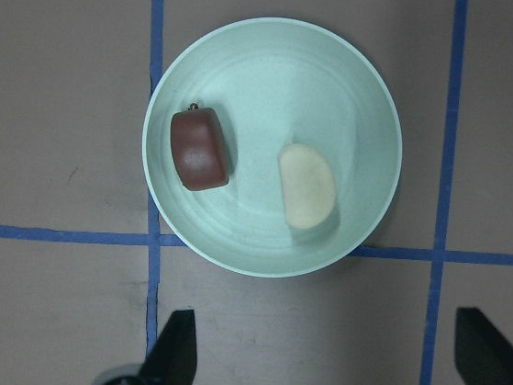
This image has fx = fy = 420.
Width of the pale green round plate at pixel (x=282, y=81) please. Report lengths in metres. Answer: about 0.199 m
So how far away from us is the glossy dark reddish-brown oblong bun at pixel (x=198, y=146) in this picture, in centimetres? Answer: about 31.2 cm
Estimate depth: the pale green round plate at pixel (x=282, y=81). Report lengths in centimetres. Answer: about 34.3 cm
